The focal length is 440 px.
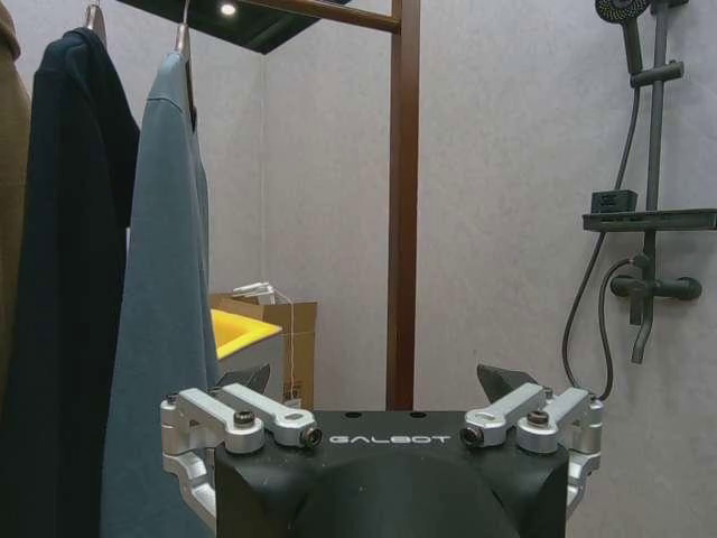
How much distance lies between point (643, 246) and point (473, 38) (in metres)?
0.91

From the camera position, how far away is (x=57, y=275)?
0.39 m

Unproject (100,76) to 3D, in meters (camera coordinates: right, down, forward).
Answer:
(-0.273, -0.210, 0.467)

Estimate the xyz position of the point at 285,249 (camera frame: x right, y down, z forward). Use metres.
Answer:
(-0.376, -0.123, 2.415)

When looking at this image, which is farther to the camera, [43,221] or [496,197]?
[496,197]

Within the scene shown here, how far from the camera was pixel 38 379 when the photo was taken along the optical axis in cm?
37.0

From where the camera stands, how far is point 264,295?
7.873ft

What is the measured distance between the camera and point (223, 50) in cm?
237.8

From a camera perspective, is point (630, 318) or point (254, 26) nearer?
point (630, 318)

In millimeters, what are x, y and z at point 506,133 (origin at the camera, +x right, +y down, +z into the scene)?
(497, -447, 1415)

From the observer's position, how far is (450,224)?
158.1cm

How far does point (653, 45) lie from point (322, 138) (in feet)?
4.61

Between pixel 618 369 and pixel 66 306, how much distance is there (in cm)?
127.0

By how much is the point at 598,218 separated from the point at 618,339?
0.34 m

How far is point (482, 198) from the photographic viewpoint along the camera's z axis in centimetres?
148.4

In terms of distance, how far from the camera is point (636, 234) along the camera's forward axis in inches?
44.57

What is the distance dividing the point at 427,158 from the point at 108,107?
1.33m

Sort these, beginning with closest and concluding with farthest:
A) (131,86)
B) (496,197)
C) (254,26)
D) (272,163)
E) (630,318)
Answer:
1. (630,318)
2. (496,197)
3. (131,86)
4. (272,163)
5. (254,26)

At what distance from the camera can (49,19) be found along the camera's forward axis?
1.89m

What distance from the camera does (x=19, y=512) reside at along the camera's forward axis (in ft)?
1.18

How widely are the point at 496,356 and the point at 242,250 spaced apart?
159.9 cm

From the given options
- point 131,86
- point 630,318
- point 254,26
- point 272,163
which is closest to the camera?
point 630,318

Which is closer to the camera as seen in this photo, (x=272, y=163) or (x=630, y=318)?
(x=630, y=318)
